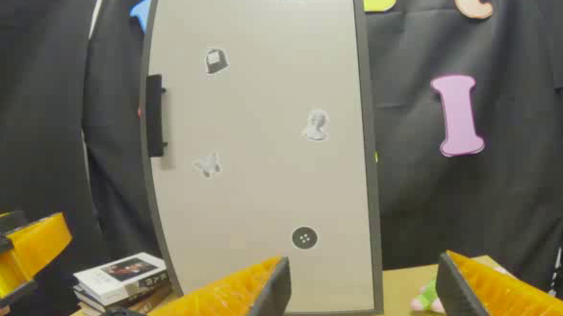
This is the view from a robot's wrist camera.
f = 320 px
In this picture, how far from the camera is the spot at pixel column 155, row 176? No need to be exact.
53 centimetres
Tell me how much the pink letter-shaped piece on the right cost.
Can't tell from the photo.
Give me the depth of the cabinet at column 261, row 119. No need to be exact.
48 centimetres
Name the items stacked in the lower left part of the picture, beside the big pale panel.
They are a small stack of books.
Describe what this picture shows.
A large pale door-like panel with a dark handle and several grey stickers stands in front of black fabric, with books to its left, a pink letter-like shape to its right, and orange gripper fingers in the foreground.
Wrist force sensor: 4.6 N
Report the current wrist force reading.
The wrist force sensor reads 4.6 N.
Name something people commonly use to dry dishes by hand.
A dish towel.
